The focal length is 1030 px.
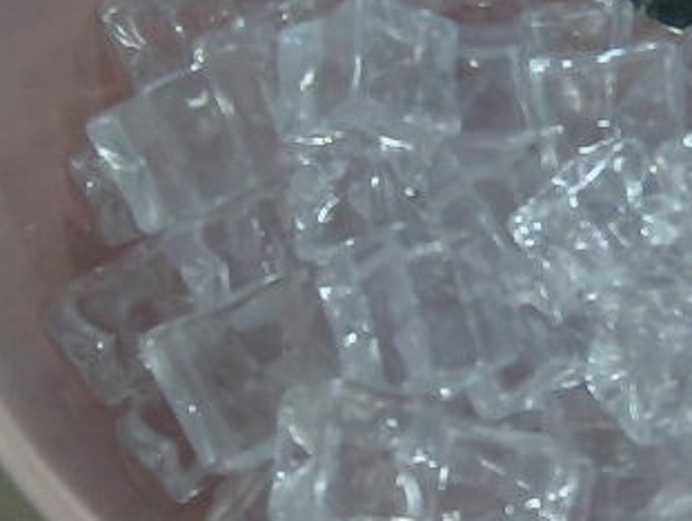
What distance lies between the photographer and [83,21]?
198mm

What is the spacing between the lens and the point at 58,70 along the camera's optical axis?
192mm

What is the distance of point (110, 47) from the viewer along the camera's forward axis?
0.668 ft

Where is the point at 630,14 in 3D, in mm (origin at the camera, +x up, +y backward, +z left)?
(48, -201, -55)

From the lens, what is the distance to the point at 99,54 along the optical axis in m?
0.20

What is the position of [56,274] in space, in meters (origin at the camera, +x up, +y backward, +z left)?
(-0.003, -0.177, 0.048)

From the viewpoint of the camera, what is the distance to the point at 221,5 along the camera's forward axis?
0.21m

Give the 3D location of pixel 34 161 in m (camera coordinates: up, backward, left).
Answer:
(0.016, -0.181, 0.052)

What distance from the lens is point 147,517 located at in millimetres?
152

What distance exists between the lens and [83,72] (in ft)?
0.65

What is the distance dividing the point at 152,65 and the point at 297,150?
0.111 feet

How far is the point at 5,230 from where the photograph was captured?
0.547ft

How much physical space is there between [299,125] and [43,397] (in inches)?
2.70

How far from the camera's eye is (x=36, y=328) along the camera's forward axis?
164 mm
